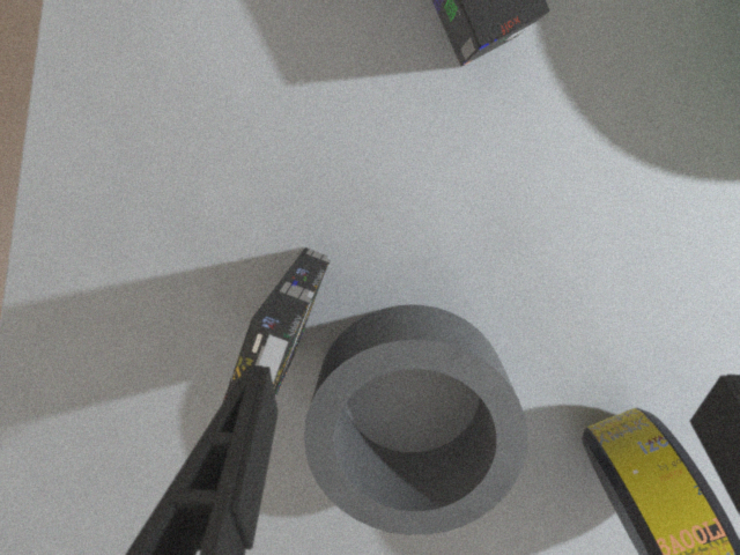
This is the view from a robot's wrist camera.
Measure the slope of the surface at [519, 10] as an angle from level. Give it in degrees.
0 deg
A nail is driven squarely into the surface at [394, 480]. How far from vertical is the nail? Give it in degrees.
90 deg
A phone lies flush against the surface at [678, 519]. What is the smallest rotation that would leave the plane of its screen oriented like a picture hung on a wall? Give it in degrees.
58 deg
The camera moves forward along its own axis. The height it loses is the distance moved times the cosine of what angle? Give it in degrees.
16 deg
